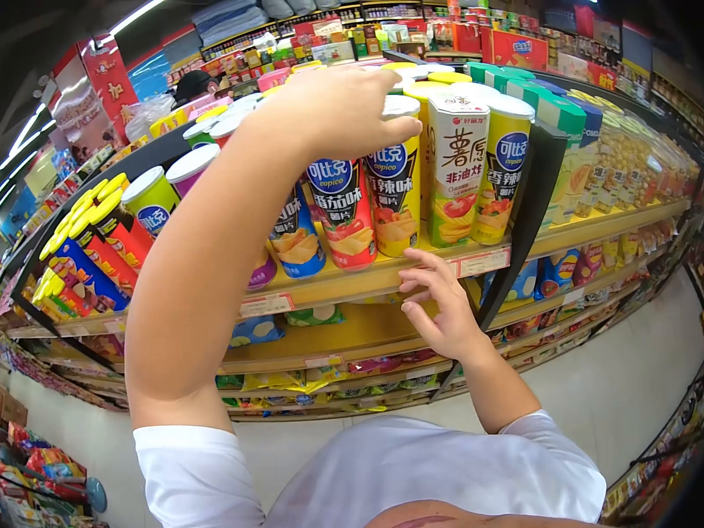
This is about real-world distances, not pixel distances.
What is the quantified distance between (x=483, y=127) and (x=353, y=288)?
0.919 feet

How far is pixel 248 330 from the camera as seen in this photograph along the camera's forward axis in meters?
0.594

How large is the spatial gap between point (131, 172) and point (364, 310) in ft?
2.133

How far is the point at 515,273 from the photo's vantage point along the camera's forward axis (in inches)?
16.18

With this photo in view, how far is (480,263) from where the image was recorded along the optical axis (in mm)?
388

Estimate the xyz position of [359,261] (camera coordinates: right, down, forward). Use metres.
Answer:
(0.011, -0.003, 0.371)

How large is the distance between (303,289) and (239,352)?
1.181 ft

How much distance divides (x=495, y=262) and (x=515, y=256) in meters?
0.040

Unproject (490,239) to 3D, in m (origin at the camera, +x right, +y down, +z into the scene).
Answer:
(0.209, -0.037, 0.370)

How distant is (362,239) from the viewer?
0.343 meters

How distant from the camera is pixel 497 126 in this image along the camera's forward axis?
245 millimetres

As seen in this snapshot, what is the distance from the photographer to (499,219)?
0.337 metres

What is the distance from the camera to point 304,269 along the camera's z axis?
38.1 centimetres

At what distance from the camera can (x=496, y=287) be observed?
1.499ft

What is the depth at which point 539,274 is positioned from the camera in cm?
57.0

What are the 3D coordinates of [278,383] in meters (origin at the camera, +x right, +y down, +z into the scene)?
(-0.223, 0.375, 0.764)
